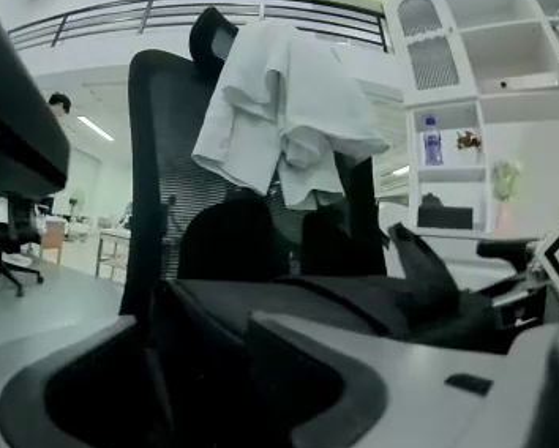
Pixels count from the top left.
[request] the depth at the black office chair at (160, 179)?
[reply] I'd estimate 26 cm.
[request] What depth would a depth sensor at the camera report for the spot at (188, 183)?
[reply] Somewhere near 28 cm.
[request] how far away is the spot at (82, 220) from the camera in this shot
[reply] I'd estimate 460 cm.
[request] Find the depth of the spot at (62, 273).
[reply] That's 166 cm.
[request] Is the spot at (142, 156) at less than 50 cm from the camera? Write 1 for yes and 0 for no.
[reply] 1
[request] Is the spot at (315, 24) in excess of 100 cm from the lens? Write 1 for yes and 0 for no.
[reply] 1
